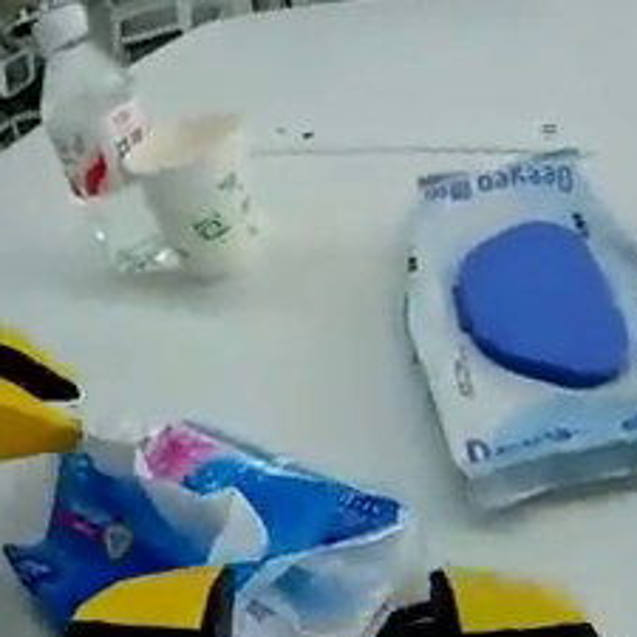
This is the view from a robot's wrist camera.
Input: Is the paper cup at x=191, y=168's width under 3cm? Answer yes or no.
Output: No
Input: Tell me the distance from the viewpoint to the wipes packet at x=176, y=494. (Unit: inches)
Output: Maybe 6.6in.
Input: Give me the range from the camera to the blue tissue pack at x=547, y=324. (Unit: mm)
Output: Its depth is about 260mm.
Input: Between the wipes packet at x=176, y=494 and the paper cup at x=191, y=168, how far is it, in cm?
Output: Just about 20.0cm.
